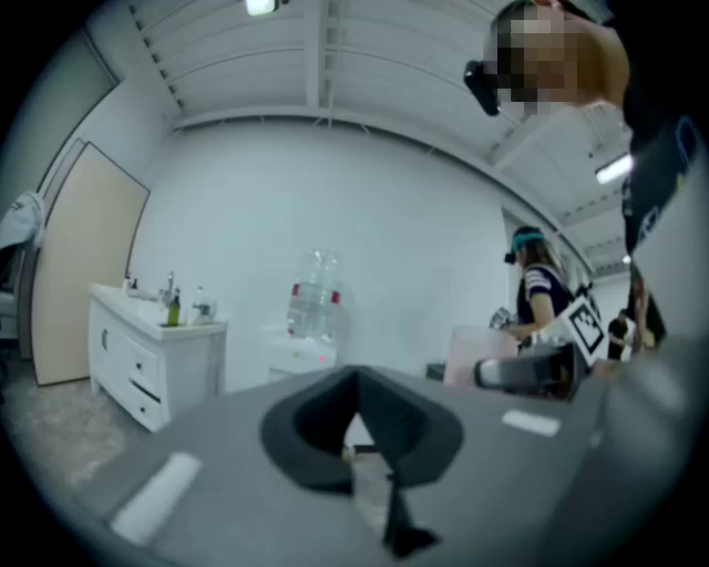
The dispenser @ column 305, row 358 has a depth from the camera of 0.65 m.
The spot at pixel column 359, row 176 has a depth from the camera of 1.24 m.
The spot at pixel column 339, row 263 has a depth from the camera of 0.85 m.
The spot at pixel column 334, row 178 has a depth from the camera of 1.20 m.
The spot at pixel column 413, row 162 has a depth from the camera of 1.35 m.
